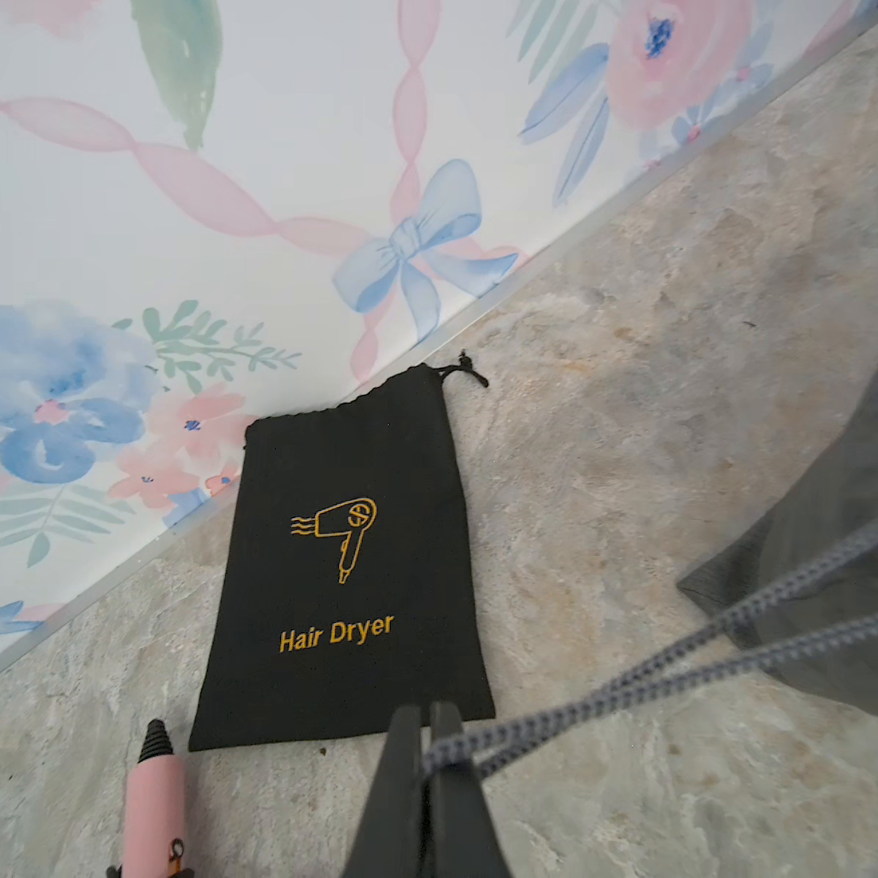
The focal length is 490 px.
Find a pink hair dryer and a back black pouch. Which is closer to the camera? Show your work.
Pink hair dryer: at (154, 809), depth: about 29.5 cm
Back black pouch: at (344, 626), depth: about 33.8 cm
Comparison: 29.5 < 33.8
Closer: pink hair dryer
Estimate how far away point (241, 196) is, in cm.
34.2
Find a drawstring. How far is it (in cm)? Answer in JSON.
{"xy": [466, 361], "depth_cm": 41.3}
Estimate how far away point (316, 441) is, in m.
0.422
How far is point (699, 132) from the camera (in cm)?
46.6
